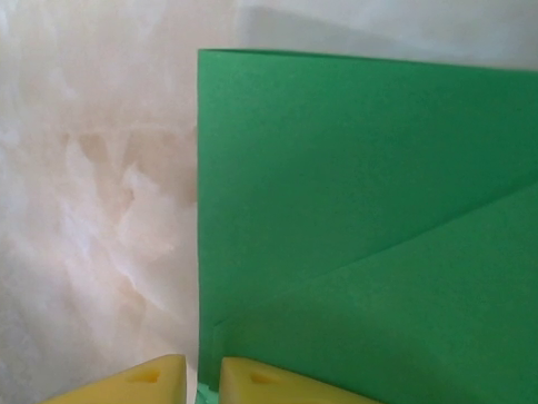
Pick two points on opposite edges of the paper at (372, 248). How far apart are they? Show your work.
Real span ~ 5.2 cm
Endpoints: (372, 59), (372, 396)
Span in pixels = 396 - 59 = 337 px
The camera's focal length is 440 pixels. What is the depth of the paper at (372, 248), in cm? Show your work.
Distance = focal length * real span / span in pixels = 440 * 5.2 / 337 = 6.8 cm
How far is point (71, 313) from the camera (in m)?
0.126
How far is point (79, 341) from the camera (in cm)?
12.7
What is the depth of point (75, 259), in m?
0.119
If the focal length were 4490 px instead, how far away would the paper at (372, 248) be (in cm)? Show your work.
Distance = focal length * real span / span in pixels = 4490 * 5.2 / 337 = 69.3 cm
